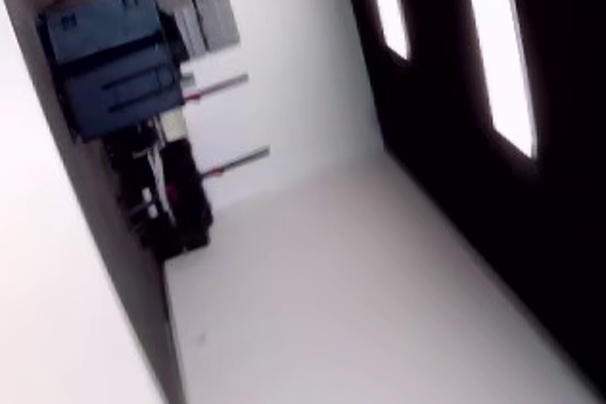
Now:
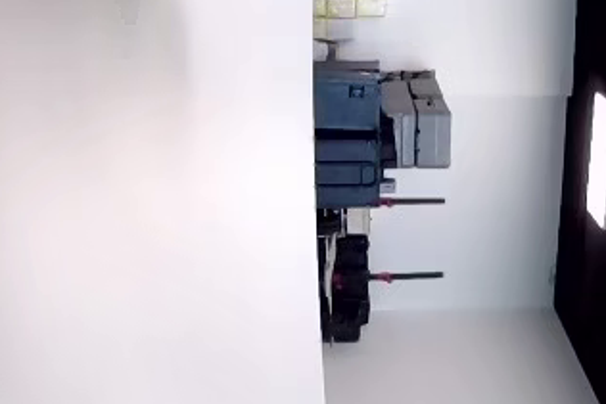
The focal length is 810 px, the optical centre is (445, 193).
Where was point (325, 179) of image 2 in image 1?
[123, 97]
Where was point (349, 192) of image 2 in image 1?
[154, 100]
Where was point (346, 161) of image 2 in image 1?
[139, 73]
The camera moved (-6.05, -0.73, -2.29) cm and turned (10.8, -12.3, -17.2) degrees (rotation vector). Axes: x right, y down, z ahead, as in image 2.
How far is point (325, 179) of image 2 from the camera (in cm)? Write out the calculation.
In image 1: (123, 97)
Lens distortion: too large to triangulate
Estimated depth ≈ 501.9 cm
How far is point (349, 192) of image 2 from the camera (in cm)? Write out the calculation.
In image 1: (154, 100)
Lens distortion: too large to triangulate
Estimated depth ≈ 504.3 cm
